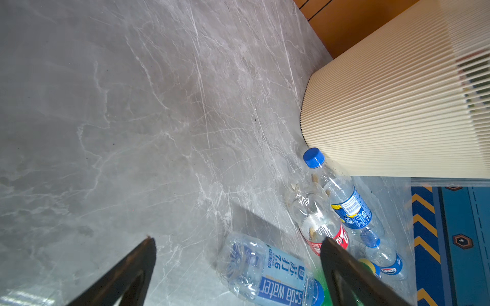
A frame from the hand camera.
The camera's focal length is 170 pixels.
To avoid the blue-labelled bottle at (x=329, y=174), the gripper should sidestep left.
Toward the blue-labelled bottle at (x=329, y=174), the cream slatted bin at (x=395, y=111) must move in the image in this vertical direction: down.
Side of the cream slatted bin at (x=395, y=111) the gripper is on (as seen in the image): left
